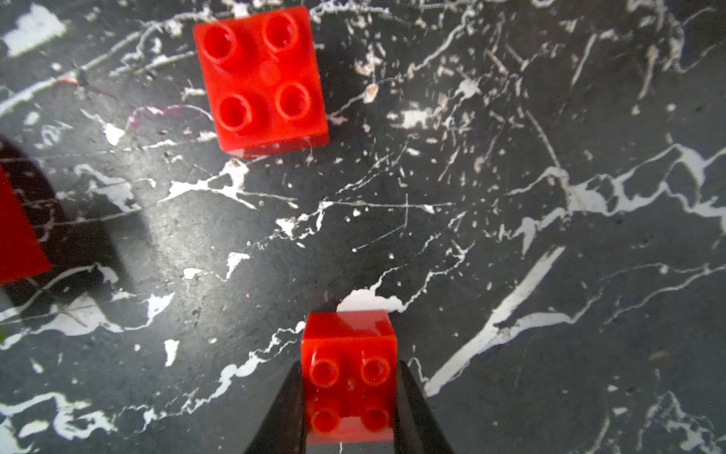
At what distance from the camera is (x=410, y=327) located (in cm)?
10.6

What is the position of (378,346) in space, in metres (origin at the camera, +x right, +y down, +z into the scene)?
(0.008, 0.035, 0.083)

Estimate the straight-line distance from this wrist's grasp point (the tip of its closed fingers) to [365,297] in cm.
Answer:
2.7

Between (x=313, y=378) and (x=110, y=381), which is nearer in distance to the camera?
(x=313, y=378)

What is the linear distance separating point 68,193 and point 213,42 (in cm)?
7.7

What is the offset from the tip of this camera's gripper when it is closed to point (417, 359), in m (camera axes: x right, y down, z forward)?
(0.027, 0.001, 0.013)

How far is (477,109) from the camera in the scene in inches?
3.72

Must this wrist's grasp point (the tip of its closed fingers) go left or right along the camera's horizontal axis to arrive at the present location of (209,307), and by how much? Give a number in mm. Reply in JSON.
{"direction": "left", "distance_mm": 57}

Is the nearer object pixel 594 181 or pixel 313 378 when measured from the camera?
pixel 313 378

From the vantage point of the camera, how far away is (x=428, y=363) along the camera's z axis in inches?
4.27

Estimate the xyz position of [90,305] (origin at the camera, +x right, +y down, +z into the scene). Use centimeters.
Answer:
(-10.0, 2.7, 9.7)

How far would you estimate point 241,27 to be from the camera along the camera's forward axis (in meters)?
0.068

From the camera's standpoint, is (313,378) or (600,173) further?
(600,173)

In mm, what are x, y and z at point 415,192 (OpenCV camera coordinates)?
(24, -14, 98)

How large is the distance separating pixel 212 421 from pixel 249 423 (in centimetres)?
1.5

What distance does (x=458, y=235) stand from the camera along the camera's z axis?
0.332 ft

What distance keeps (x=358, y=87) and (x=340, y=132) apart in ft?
0.052

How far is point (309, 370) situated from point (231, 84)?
83 millimetres

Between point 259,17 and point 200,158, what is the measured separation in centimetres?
4.8

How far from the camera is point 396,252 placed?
0.330 ft

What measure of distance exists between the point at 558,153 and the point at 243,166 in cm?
12.0

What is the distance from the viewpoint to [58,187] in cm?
9.0

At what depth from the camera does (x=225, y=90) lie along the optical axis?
70 mm

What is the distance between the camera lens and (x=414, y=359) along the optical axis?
108 mm

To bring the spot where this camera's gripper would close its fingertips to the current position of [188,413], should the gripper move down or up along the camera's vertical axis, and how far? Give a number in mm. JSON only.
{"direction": "down", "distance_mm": 20}
